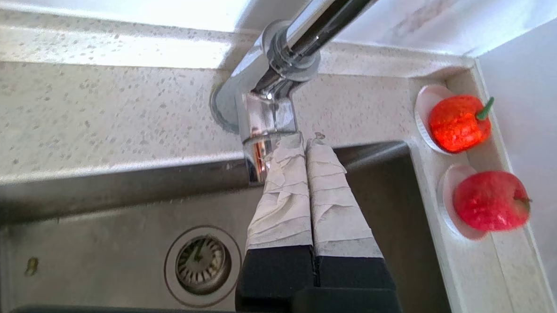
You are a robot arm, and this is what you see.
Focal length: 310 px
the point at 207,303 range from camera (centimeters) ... 43.1
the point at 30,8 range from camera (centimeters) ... 19.2
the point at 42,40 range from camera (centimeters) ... 19.8
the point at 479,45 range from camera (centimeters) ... 40.7
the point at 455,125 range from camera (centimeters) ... 39.9
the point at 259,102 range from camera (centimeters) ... 22.8
